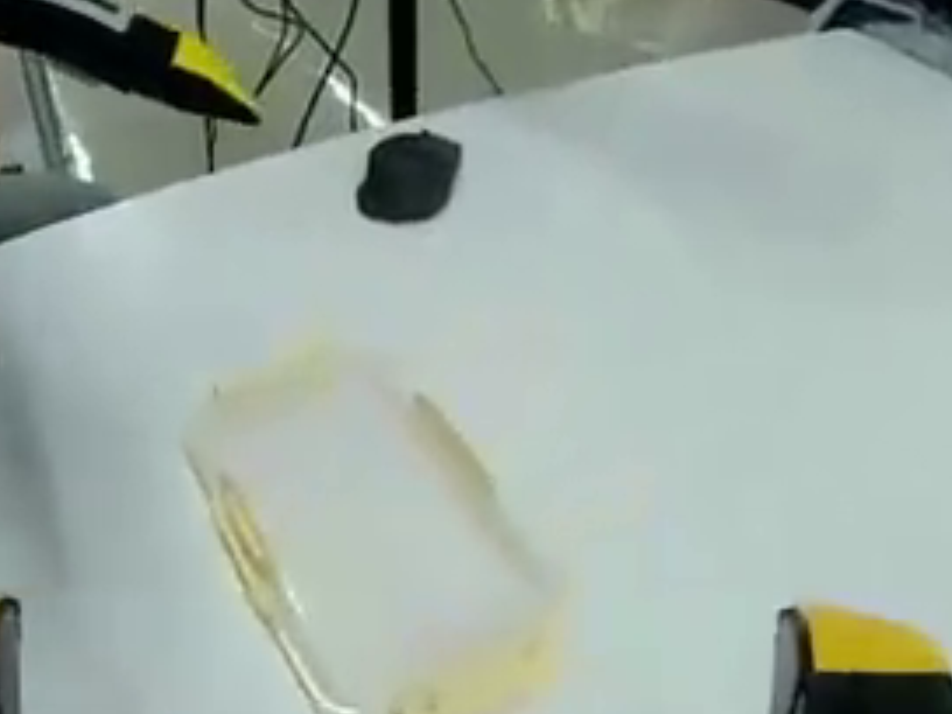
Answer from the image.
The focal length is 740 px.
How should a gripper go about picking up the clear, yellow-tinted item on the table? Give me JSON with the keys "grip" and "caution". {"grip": "hold it gently by opposite long edges", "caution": "avoid squeezing hard, as its see-through walls could bend or crack"}
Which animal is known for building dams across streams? Beavers are known for building dams across streams.
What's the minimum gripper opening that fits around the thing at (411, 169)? 6.5 centimetres
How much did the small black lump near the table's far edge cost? Can't tell from a photo.
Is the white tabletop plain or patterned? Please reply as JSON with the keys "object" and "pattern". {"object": "white tabletop", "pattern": "plain"}
